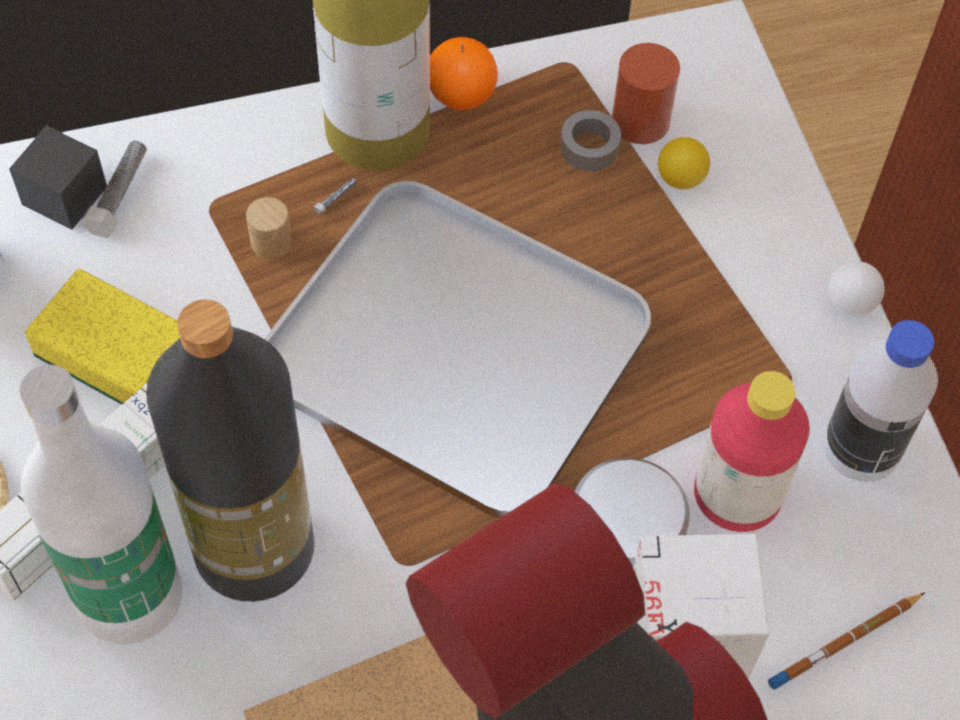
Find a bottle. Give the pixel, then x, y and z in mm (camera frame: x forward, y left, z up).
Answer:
(751, 453), at (1172, -184, -63)

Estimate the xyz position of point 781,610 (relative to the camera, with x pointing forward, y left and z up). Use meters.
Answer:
(1.237, -0.216, -0.179)

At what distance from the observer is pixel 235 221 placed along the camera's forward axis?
139.5 cm

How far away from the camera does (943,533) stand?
50.01 inches

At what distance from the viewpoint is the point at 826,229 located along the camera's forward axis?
1.405 m

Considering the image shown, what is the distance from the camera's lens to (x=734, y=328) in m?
1.354

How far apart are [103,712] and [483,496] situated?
12.18 inches

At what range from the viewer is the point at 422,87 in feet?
4.485

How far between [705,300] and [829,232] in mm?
126

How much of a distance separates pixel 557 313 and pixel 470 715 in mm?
339

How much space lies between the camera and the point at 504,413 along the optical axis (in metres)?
1.308

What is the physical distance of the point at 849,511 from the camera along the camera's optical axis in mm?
1278

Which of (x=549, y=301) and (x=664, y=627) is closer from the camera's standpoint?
(x=664, y=627)

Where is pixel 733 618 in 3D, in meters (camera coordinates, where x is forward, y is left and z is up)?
(1.029, -0.151, -0.154)

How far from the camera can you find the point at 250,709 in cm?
117.0

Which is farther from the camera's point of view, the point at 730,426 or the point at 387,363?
the point at 387,363

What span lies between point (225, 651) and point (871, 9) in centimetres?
152.1

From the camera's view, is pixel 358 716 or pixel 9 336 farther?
pixel 9 336

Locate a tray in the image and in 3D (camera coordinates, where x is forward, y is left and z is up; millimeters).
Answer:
(458, 346), at (1337, 17, 10)
